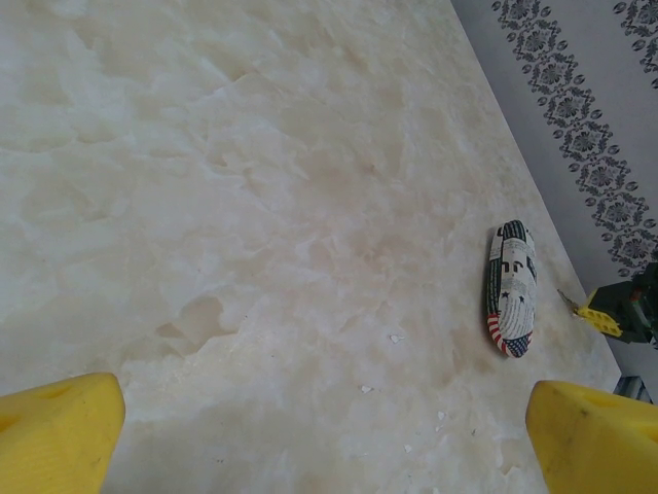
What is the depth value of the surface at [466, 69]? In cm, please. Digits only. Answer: 60.3
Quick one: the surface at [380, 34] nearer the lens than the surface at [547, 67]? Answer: yes
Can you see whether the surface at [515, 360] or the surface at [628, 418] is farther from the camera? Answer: surface at [515, 360]
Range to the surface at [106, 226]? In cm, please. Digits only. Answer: 21.0
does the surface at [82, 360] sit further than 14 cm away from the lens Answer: yes
